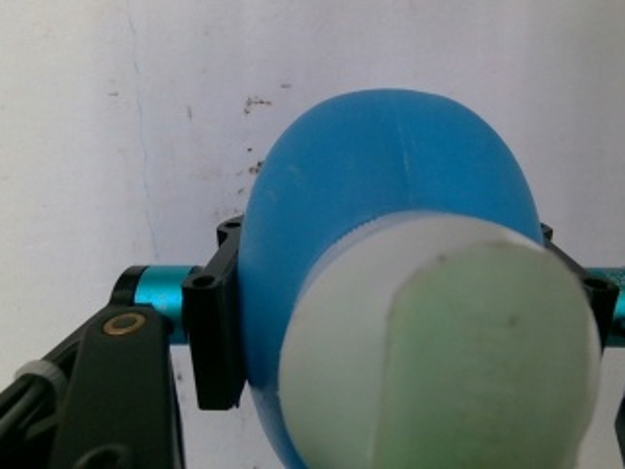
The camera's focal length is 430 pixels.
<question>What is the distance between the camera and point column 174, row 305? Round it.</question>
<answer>Roughly 9 centimeters</answer>
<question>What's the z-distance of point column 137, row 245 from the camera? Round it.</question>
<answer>Roughly 23 centimeters</answer>
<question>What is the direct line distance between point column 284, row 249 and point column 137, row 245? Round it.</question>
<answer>Roughly 18 centimeters</answer>
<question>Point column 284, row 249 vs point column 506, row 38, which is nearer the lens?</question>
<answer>Point column 284, row 249</answer>
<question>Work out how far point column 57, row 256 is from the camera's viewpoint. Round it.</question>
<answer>Roughly 23 centimeters</answer>
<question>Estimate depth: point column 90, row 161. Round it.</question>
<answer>Roughly 23 centimeters</answer>
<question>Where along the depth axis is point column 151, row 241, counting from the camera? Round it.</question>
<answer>Roughly 23 centimeters</answer>
